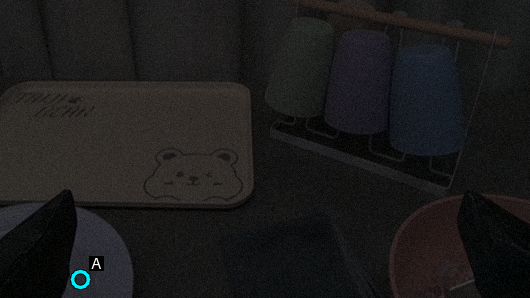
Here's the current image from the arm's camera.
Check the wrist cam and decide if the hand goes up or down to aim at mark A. down
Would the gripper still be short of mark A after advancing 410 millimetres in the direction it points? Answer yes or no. No
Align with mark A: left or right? left
